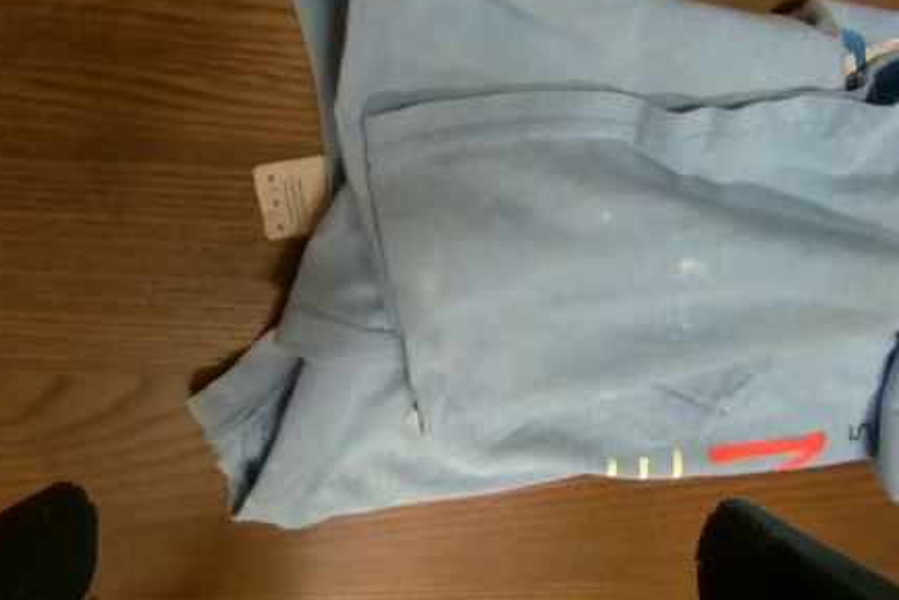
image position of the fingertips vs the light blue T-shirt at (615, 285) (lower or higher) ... lower
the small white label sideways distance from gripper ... 3.6 cm left
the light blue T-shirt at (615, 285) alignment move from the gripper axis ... 7.3 cm right; 2.9 cm down
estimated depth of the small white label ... 22.3 cm
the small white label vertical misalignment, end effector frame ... 0.5 cm up
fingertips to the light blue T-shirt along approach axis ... 13.6 cm
